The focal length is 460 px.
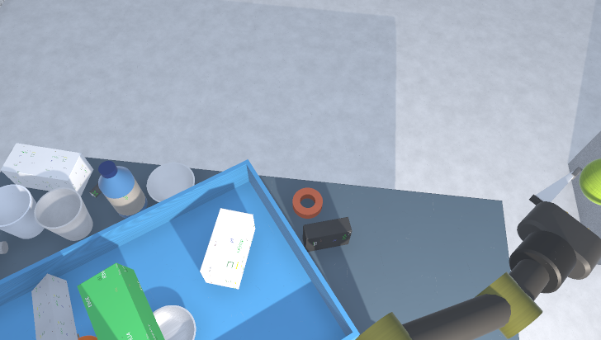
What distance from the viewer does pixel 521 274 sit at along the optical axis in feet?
1.881

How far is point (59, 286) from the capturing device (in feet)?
2.764

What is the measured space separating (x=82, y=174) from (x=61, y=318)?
317 millimetres

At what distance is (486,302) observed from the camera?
1.747ft

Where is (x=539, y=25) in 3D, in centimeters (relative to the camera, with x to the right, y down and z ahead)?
(118.7, -71.6, 227.6)

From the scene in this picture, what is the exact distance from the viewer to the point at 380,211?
0.976 m

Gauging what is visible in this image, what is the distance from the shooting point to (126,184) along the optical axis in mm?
874

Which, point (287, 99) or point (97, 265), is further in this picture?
point (287, 99)

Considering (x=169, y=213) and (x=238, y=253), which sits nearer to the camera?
(x=238, y=253)

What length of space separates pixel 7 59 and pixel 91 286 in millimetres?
1777

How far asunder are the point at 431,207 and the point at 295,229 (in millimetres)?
294

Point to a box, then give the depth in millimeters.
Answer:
[47, 168], 938 millimeters

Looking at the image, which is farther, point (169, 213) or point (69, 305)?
point (169, 213)

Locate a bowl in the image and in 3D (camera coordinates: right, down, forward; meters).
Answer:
(169,181), at (-0.281, 0.024, 1.001)

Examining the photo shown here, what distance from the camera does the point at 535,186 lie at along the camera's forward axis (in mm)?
1815

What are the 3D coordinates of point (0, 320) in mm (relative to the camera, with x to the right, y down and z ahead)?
(-543, 273, 853)

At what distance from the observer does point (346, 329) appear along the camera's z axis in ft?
2.682

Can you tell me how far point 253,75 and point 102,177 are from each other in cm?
131.1

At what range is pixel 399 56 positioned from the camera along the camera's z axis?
7.073ft
